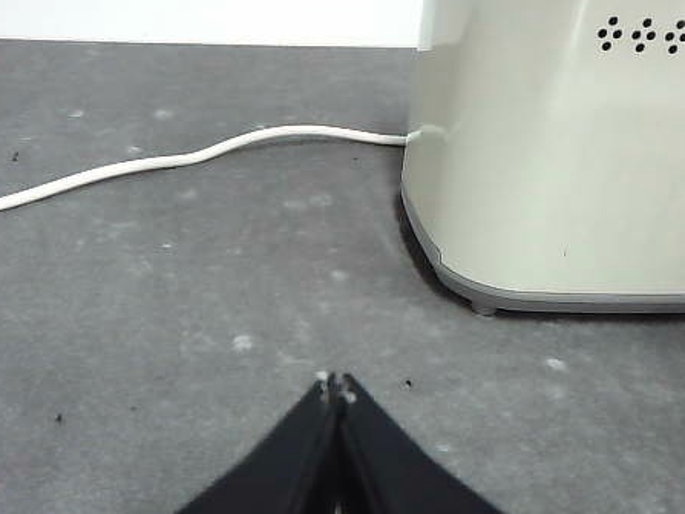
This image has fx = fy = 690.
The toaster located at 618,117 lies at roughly 28.5 centimetres from the camera.
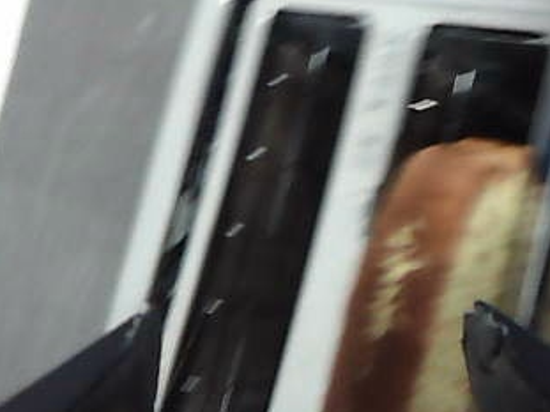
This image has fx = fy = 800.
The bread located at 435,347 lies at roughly 15.0 centimetres from the camera.
